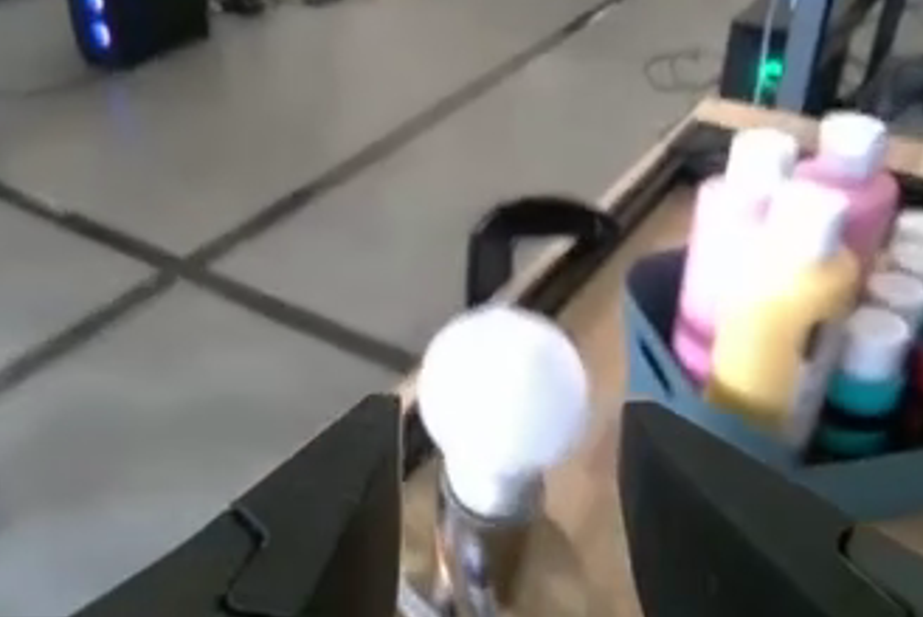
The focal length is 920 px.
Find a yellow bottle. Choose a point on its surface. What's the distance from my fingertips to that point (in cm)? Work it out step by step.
Where the fingertips would meet: at (517, 457), depth ≈ 11.0 cm
Yellow bottle: at (794, 294), depth ≈ 36.5 cm
Ahead = object depth - fingertip depth = 36.5 - 11.0 = 25.5 cm
Right of the fingertips ≈ 13.5 cm
Down from the fingertips ≈ -2.0 cm
Distance = √(ahead² + right² + down²) = √(25.5² + 13.5² + (-2.0)²) = 28.9 cm
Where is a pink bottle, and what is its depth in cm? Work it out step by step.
Pixel: (862, 145)
Edges: (822, 122), (891, 224)
Size in the image = √((891 - 822)² + (224 - 122)²) = 123 px
True size ≈ 5.7 cm
Distance = focal length × true size / size in the image = 920 × 5.7 / 123 = 42.6 cm
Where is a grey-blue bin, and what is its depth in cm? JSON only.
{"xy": [887, 485], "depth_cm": 41.5}
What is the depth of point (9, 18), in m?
3.810
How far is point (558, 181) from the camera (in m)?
2.596
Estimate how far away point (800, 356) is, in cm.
37.4
